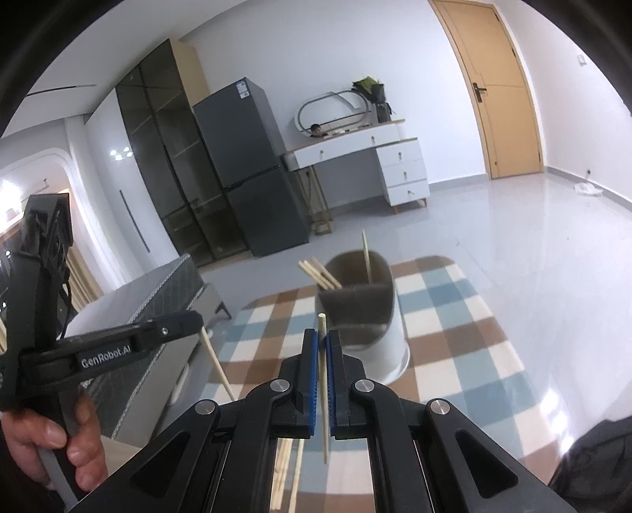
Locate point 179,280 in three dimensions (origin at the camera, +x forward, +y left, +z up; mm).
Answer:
(1006, 671, -31)

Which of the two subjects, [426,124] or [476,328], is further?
[426,124]

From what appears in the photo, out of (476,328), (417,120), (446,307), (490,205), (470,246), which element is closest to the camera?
(476,328)

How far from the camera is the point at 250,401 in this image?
0.226 ft

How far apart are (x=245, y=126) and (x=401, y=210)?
4.505ft

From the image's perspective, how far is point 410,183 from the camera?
1.649m

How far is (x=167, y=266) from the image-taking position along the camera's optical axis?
1108mm

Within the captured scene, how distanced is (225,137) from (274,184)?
0.524 metres

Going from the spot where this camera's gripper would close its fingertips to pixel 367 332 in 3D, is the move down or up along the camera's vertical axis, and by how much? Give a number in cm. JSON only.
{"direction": "down", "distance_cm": 3.6}

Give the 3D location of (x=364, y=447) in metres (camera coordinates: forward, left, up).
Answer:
(0.255, -0.055, -0.226)

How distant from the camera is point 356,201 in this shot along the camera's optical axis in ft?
7.290

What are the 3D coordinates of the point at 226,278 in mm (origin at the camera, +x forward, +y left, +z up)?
(1844, 766, -33)

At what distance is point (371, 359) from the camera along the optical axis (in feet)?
0.948

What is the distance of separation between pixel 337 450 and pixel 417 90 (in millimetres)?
2432

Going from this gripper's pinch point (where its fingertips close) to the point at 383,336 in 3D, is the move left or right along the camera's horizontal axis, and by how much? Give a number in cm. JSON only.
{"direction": "right", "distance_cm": 7.1}

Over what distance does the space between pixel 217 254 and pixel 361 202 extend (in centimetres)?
141.2

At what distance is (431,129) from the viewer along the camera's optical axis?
5.819 feet

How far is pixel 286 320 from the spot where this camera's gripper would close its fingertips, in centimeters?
43.6

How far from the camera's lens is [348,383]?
80 mm

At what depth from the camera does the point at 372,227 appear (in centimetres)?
175.1

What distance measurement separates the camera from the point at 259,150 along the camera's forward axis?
4.980 ft

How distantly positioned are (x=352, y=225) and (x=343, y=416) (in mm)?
1911

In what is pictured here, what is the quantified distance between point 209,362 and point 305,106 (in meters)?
2.018

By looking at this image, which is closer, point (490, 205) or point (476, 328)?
point (476, 328)

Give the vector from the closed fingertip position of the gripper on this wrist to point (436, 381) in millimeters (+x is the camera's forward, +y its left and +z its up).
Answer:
(172, -164, -120)

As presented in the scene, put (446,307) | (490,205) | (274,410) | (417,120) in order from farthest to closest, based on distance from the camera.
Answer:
(417,120), (490,205), (446,307), (274,410)

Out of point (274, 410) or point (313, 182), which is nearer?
point (274, 410)
